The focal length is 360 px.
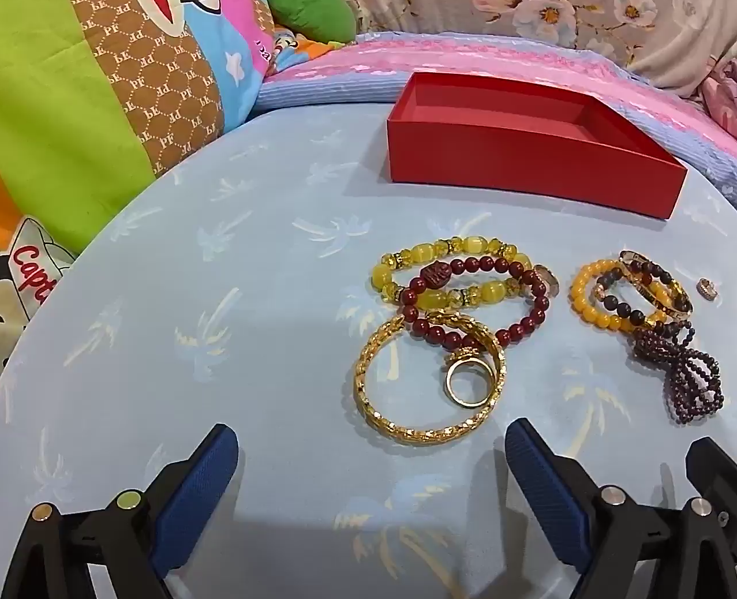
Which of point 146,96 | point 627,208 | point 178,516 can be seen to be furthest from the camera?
point 146,96

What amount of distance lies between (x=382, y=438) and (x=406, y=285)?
0.082 metres

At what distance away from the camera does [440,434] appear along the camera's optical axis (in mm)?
120

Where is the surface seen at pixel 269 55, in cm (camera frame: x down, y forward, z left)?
(-42.8, 49.3, 17.0)

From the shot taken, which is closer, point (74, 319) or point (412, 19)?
point (74, 319)

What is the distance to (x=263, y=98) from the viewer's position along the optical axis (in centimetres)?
46.7

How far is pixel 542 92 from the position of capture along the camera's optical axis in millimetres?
363

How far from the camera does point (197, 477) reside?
0.265 ft

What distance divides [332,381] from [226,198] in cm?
20.0

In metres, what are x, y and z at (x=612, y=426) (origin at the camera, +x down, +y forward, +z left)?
(0.050, 0.114, -0.101)

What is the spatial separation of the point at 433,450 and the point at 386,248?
0.393 feet

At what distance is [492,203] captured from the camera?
0.231 metres

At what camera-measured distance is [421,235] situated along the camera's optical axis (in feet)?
0.688

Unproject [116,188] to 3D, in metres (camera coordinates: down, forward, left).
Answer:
(-0.110, 0.264, 0.238)

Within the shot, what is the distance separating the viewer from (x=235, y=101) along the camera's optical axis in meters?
0.408

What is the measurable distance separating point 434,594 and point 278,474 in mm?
70

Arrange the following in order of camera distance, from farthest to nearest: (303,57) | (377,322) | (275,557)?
(303,57)
(377,322)
(275,557)

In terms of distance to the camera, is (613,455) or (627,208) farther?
(627,208)

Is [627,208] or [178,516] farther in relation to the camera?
[627,208]

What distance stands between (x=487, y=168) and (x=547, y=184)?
48 mm

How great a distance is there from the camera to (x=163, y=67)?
0.904 feet

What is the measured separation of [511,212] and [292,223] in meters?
0.148

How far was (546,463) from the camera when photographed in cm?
8.0
